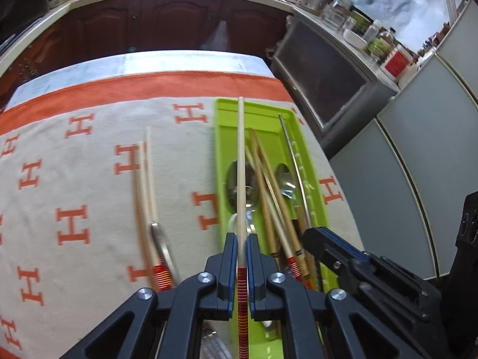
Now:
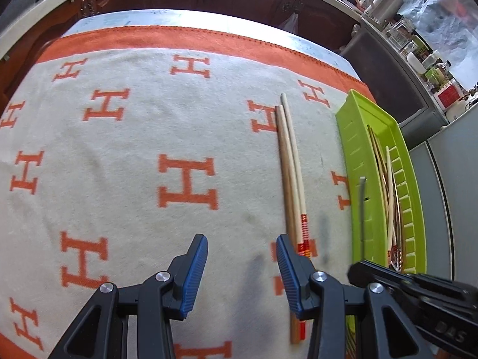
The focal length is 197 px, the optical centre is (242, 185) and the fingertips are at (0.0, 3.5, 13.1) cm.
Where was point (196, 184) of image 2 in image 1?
[76, 227]
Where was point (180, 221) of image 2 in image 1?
[69, 254]
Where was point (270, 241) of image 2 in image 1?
[127, 265]
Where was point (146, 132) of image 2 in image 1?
[50, 192]
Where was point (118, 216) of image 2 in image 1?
[40, 253]
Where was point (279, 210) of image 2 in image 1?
[133, 238]
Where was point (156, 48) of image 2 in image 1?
[60, 114]
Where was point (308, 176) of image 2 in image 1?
[162, 204]
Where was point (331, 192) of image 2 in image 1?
[189, 215]
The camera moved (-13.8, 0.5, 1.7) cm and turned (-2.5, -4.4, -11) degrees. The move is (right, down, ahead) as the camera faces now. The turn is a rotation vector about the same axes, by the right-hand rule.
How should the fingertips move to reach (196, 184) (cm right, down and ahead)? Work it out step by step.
In image 1: (76, 227)
Lens distortion: too large to triangulate
Depth by eye ≈ 15.3 cm
Right of the camera = (x − centre x) × depth ÷ focal length = (196 − 242) × 15.3 ÷ 197 = -3.6 cm
Down from the camera = (y − centre y) × depth ÷ focal length = (184 − 185) × 15.3 ÷ 197 = -0.1 cm
From the fingertips = (right, down, depth) − fingertips = (-3.6, -0.1, 15.3) − (0.0, 3.5, 13.1) = (-3.6, -3.6, 2.2) cm
Between the fingers? no
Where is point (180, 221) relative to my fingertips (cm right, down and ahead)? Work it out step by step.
In image 1: (69, 254)
Lens distortion: too large to triangulate
Depth by eye ≈ 13.9 cm
Right of the camera ≈ -4.6 cm
Down from the camera ≈ 2.7 cm
From the fingertips = (right, down, depth) − fingertips = (-4.6, 2.7, 13.9) − (0.0, 3.5, 13.1) = (-4.6, -0.8, 0.8) cm
Between the fingers? maybe
